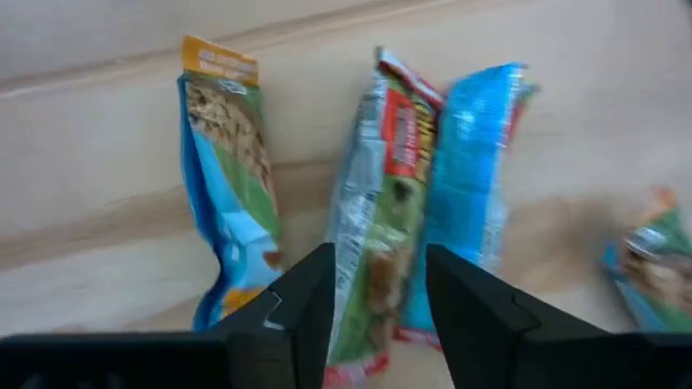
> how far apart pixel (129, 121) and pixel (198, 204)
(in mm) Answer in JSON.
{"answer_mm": 57}
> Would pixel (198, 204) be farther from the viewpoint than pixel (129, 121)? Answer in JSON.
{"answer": false}
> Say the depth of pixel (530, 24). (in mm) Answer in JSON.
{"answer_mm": 153}
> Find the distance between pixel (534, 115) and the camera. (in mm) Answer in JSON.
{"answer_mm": 155}
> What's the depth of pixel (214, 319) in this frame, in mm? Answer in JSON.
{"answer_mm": 120}
